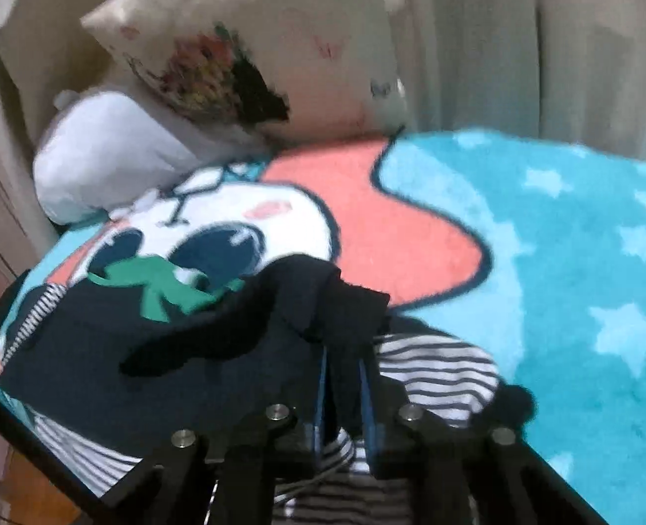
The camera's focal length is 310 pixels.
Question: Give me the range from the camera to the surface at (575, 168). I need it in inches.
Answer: 8.5 inches

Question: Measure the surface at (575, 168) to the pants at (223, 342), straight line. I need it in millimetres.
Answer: 343 millimetres

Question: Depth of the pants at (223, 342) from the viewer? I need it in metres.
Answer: 0.151 metres

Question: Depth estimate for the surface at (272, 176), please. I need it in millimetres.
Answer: 311 millimetres

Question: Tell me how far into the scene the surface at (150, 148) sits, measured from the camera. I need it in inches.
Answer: 13.0 inches

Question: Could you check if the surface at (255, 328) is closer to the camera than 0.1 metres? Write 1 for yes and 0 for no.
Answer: 0

